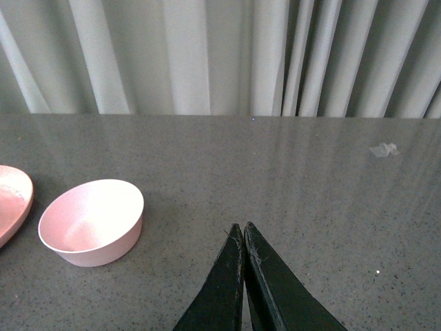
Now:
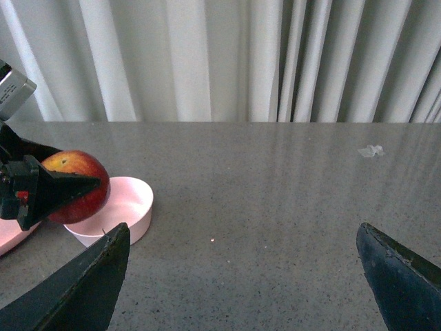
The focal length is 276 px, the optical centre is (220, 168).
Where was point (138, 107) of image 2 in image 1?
[132, 99]
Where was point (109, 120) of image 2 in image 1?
[101, 112]
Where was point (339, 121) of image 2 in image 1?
[348, 115]
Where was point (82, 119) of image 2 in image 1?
[71, 111]
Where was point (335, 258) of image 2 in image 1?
[350, 276]
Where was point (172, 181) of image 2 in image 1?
[167, 182]
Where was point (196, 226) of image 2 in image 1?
[192, 236]
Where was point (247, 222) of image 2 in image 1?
hidden
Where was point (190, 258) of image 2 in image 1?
[185, 276]
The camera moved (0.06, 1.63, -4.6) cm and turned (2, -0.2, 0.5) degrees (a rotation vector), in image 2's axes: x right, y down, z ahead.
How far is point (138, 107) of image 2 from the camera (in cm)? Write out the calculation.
Same point in image 1: (132, 99)
Lens distortion: small
Without the rotation = (132, 99) rotated by (-2, 0.2, -0.5) degrees = (133, 110)
Shift in x = 133 - 138 = -5 px, too small to triangulate
Depth ≈ 69.4 cm
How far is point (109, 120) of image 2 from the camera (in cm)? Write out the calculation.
Same point in image 1: (101, 112)
Lens distortion: small
Without the rotation = (101, 112) rotated by (-2, 0.2, -0.5) degrees = (102, 123)
Shift in x = 102 - 109 = -7 px, too small to triangulate
Depth ≈ 70.7 cm
